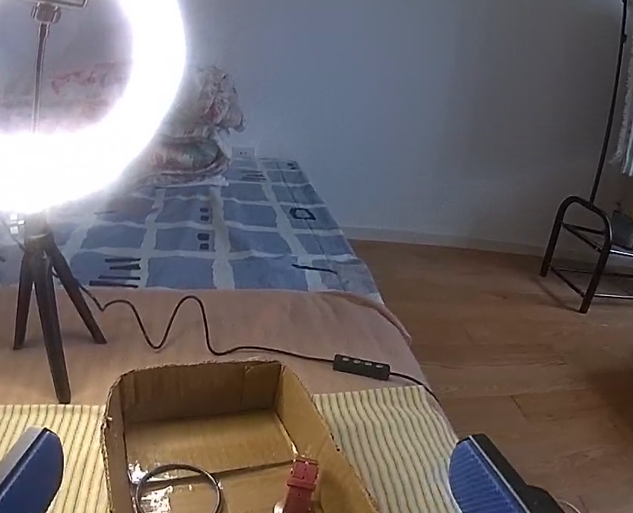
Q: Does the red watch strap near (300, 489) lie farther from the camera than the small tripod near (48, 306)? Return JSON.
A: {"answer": false}
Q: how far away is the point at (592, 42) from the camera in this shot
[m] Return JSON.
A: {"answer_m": 1.713}
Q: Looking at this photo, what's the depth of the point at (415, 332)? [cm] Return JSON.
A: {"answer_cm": 131.2}
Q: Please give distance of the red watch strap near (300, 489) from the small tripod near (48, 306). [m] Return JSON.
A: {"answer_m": 0.308}
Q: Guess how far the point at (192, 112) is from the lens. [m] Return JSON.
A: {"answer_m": 1.096}
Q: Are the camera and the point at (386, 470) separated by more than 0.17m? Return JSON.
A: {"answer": true}
